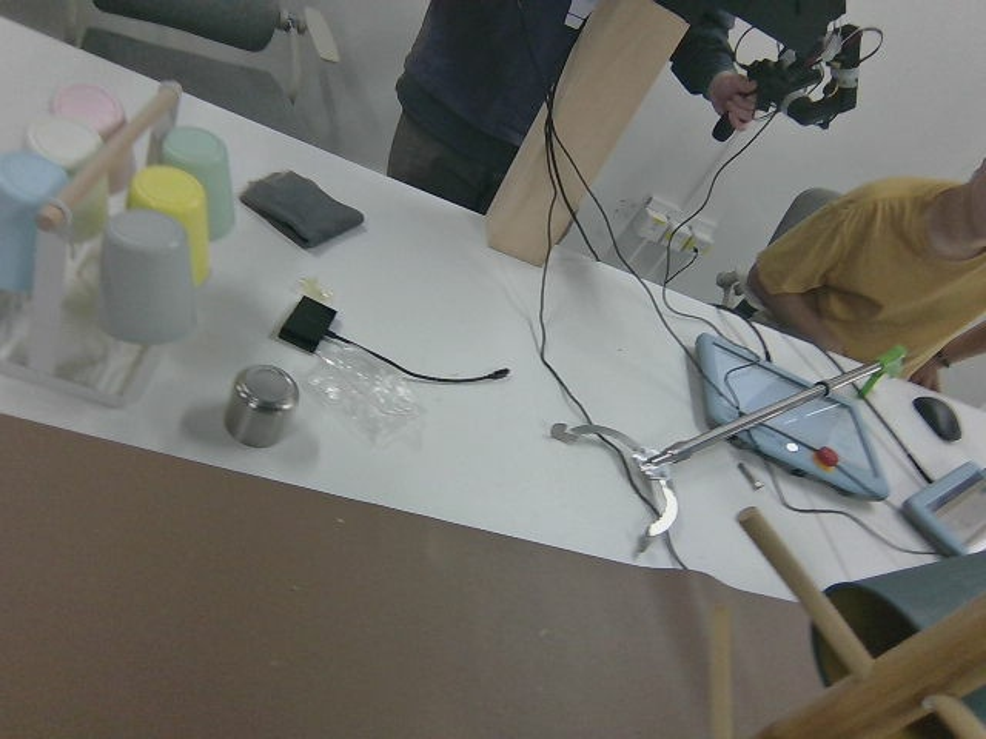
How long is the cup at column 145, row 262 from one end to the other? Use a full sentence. Taking its longest dimension, the cup at column 145, row 262 measures about 0.104 m.
